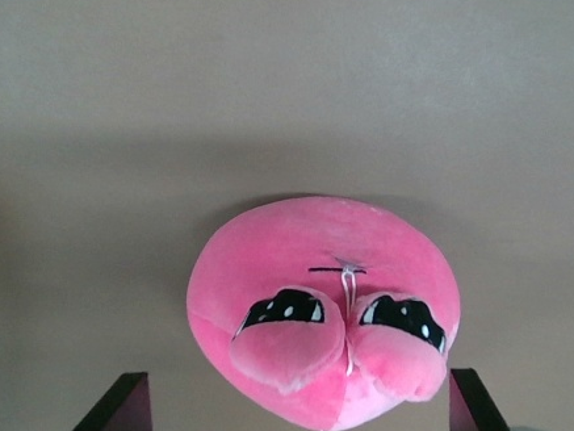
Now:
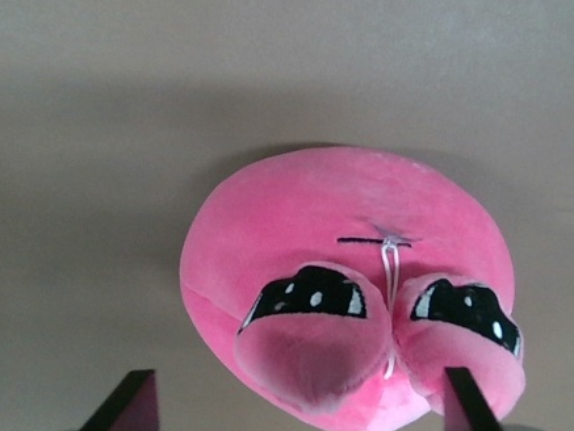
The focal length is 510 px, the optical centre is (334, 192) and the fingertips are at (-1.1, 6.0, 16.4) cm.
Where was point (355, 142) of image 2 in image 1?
[326, 192]
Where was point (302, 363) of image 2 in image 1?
[277, 356]
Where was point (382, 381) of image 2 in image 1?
[345, 377]
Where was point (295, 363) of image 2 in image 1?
[272, 356]
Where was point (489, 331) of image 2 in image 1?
[418, 332]
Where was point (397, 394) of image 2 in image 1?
[357, 389]
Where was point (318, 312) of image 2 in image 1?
[289, 320]
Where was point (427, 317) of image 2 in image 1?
[371, 322]
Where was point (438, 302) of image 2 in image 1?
[380, 312]
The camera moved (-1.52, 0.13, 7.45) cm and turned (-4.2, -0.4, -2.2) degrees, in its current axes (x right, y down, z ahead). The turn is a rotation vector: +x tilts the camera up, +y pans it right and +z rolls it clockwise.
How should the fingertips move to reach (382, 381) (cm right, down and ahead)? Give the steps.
In image 1: (345, 377)
Lens distortion: small
Corrected for the turn = (345, 377) rotated by (4.2, 0.4, 2.2) degrees = (342, 336)
Shift in y = 336 - 381 = -45 px
Pixels from centre = 336 - 192 = 144 px
Depth = (focal length * move down - pixels from centre * move ahead) / shift = (510 * 0.13 - 144 * 7.45) / (-45) = (66.3 - 1072.8) / (-45) = -1006.5 / (-45) = 22.4 cm
Right of the camera = (x - centre x) * depth / focal length = (382 - 334) * 22.4 / 510 = 2.1 cm
Down from the camera = (y - centre y) * depth / focal length = (381 - 192) * 22.4 / 510 = 8.3 cm
From the fingertips = (right, down, depth) - fingertips = (2.1, 8.3, 22.4) - (-1.1, 6.0, 16.4) = (3.2, 2.3, 6.0) cm
Between the fingers? no
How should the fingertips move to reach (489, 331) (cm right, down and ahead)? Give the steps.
In image 1: (418, 332)
Lens distortion: small
Corrected for the turn = (418, 332) rotated by (4.2, 0.4, 2.2) degrees = (416, 296)
Shift in x = 416 - 489 = -73 px
Pixels from centre = 416 - 334 = 82 px
Depth = (focal length * move right - pixels from centre * move ahead) / shift = (510 * (-1.52) - 82 * 7.45) / (-73) = (-775.2 - 610.9) / (-73) = -1386.1 / (-73) = 19.0 cm
Right of the camera = (x - centre x) * depth / focal length = (489 - 334) * 19.0 / 510 = 5.8 cm
Down from the camera = (y - centre y) * depth / focal length = (331 - 192) * 19.0 / 510 = 5.2 cm
From the fingertips = (right, down, depth) - fingertips = (5.8, 5.2, 19.0) - (-1.1, 6.0, 16.4) = (6.9, -0.8, 2.6) cm
Between the fingers? no
